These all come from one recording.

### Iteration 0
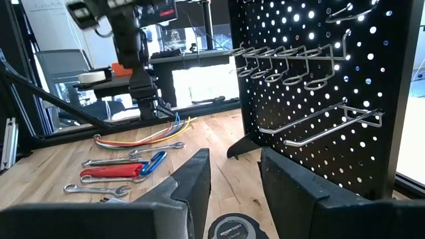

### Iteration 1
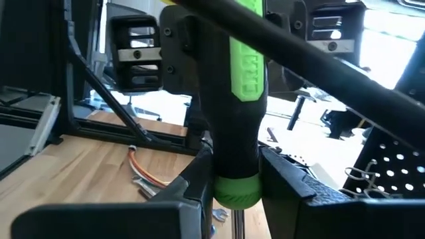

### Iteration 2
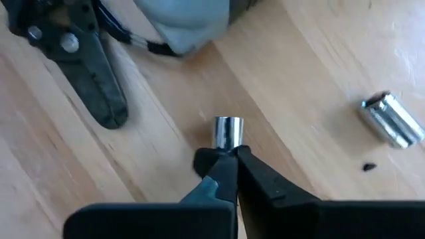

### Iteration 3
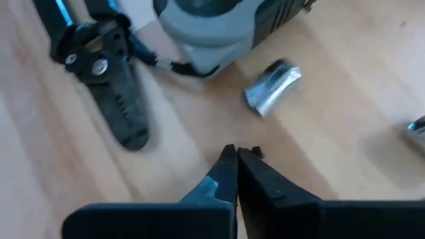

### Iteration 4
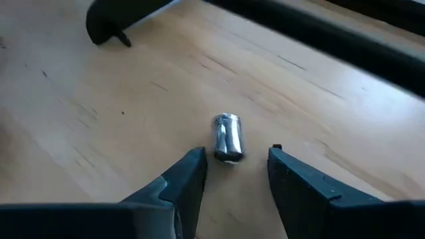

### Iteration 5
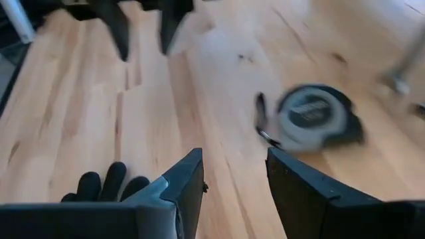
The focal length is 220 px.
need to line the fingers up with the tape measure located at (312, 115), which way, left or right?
right

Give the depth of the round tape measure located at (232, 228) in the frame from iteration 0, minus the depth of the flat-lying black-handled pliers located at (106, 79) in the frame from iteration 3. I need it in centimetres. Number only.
13.8

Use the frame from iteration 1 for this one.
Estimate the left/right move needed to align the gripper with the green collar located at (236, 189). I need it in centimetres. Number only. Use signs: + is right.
-0.2

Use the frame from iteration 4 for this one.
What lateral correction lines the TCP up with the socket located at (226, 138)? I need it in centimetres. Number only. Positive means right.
-0.5

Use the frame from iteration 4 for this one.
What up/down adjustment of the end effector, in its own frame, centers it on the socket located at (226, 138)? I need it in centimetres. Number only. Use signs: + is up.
+1.0

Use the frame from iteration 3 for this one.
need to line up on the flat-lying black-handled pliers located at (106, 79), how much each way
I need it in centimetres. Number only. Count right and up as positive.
[-7.0, +3.6]

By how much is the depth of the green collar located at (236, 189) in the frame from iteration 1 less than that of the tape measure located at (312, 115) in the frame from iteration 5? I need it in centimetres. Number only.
9.4

